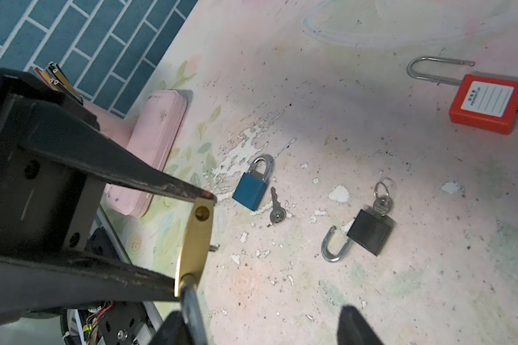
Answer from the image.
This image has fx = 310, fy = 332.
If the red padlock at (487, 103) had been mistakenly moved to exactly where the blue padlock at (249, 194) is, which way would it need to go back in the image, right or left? right
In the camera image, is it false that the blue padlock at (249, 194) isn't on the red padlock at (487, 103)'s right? no
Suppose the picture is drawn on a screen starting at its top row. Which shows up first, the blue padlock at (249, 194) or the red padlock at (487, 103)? the red padlock
